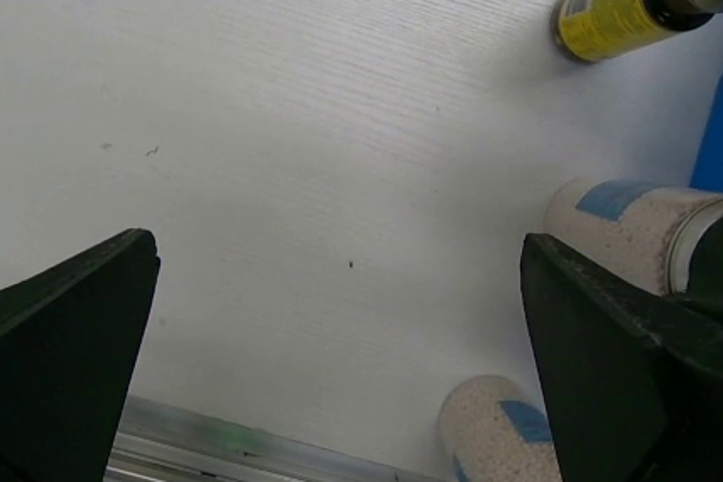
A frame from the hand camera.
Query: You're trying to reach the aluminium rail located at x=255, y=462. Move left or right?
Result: Left.
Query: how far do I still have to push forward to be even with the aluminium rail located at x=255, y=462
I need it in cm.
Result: 4cm.
